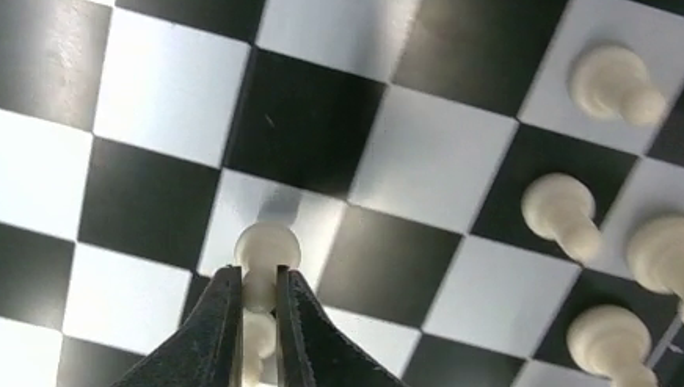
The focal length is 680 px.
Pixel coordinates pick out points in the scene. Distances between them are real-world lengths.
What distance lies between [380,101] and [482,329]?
71 mm

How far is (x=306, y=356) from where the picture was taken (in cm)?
9.4

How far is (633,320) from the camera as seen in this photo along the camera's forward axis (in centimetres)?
18.2

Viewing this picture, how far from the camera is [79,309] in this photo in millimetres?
181

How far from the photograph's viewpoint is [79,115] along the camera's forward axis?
0.157m

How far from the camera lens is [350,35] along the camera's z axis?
152mm

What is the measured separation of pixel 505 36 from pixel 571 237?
4.6cm

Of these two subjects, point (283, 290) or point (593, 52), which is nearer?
point (283, 290)

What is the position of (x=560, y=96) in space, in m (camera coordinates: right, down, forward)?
(0.049, -0.022, 0.160)

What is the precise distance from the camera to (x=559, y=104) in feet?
0.529

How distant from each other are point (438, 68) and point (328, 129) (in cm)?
2.9

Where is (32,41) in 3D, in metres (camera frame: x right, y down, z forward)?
(-0.072, -0.035, 0.149)

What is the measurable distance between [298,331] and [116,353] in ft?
0.345

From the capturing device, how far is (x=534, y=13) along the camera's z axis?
6.00 inches

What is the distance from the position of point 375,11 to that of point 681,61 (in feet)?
0.226

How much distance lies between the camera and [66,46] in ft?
0.493

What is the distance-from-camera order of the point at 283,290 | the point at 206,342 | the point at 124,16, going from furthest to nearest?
the point at 124,16 > the point at 283,290 > the point at 206,342

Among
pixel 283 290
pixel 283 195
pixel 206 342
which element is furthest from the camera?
pixel 283 195

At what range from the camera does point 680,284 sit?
16.1 cm

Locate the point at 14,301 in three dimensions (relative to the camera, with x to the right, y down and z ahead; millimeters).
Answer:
(-92, 30, 179)

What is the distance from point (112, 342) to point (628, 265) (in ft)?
0.458

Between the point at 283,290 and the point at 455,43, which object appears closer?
the point at 283,290

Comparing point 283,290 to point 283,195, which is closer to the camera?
point 283,290
